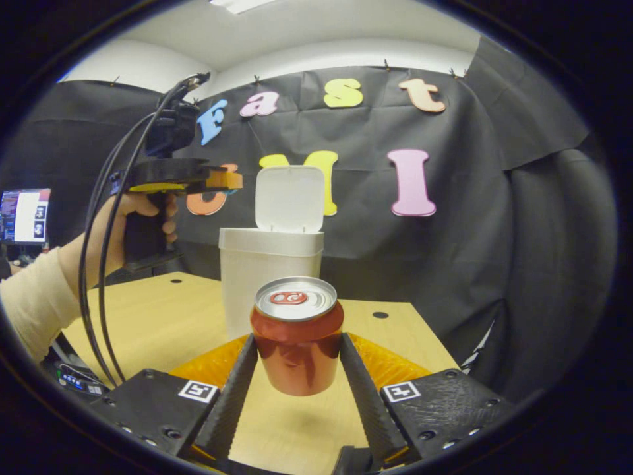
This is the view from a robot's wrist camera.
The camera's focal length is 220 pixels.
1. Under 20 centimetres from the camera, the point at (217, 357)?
yes
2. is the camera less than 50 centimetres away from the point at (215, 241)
no
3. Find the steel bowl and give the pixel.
not visible
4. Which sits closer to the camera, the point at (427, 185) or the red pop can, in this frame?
the red pop can
